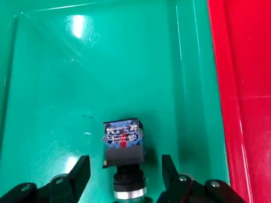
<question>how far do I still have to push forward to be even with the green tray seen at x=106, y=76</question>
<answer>About 0.044 m.</answer>
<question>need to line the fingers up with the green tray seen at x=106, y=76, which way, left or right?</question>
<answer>Left.</answer>
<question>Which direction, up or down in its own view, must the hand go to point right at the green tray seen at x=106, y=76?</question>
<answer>Up.</answer>
